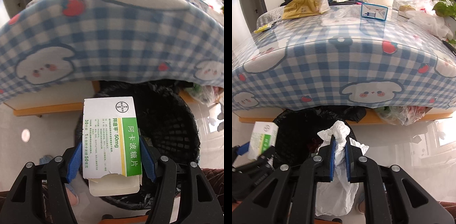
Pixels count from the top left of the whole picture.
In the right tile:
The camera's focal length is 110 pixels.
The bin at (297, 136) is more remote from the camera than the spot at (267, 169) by 26.1 centimeters.
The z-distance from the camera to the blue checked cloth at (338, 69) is 14.8 centimeters.
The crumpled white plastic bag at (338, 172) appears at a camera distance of 9.7 centimeters.
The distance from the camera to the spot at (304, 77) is 16.0 centimeters.
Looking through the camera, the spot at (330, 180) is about 6.1 centimeters away.
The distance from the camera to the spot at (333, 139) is 10.8 centimeters.
